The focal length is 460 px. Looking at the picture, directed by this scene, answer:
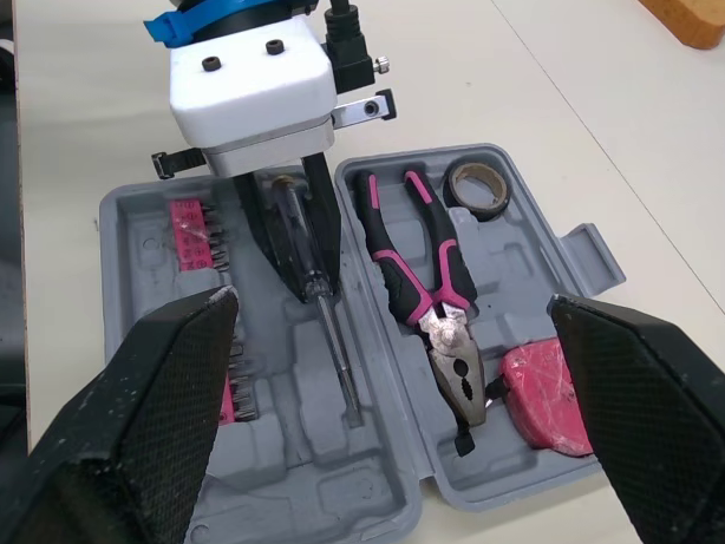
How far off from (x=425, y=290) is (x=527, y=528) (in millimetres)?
120

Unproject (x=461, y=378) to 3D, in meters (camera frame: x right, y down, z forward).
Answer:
(0.048, 0.052, 0.226)

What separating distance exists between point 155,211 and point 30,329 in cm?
8.3

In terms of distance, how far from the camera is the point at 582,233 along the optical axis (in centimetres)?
26.3

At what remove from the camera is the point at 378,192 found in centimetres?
28.0

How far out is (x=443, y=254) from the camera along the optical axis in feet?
0.84

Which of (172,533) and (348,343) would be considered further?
(348,343)

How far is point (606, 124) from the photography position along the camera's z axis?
36.7 cm

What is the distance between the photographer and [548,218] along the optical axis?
0.993ft

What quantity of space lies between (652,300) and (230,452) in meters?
0.26

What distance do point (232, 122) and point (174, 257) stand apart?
0.12m

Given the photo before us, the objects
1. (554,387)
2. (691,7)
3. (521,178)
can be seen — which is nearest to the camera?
(554,387)

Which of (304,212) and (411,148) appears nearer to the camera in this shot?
(304,212)

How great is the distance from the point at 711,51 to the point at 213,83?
535 mm

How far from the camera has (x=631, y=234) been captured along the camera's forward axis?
310 millimetres

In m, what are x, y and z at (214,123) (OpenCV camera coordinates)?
(-0.044, -0.044, 0.136)

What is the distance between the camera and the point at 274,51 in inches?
5.60

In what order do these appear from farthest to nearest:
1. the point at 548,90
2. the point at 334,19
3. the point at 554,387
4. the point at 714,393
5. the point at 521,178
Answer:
1. the point at 548,90
2. the point at 521,178
3. the point at 554,387
4. the point at 334,19
5. the point at 714,393

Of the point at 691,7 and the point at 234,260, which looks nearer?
the point at 234,260

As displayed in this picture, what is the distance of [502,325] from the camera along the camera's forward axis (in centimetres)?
24.6

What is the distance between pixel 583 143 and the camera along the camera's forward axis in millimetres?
349

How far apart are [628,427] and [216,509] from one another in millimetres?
168

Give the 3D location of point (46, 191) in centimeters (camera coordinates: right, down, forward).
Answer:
(-17.9, -4.6, 26.0)
